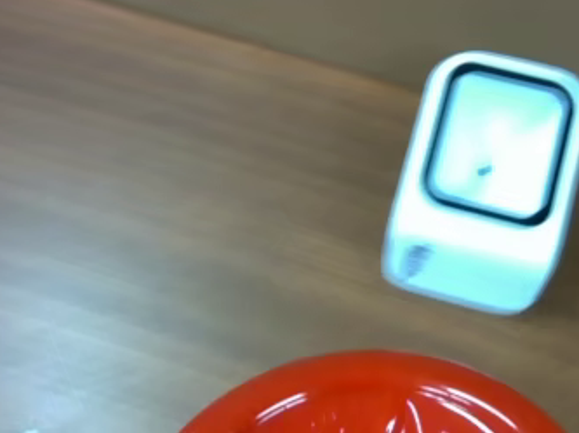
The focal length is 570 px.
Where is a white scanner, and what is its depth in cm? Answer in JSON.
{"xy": [479, 218], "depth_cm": 29.8}
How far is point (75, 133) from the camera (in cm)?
39.3
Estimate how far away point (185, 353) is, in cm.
32.8
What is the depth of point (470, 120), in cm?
30.8
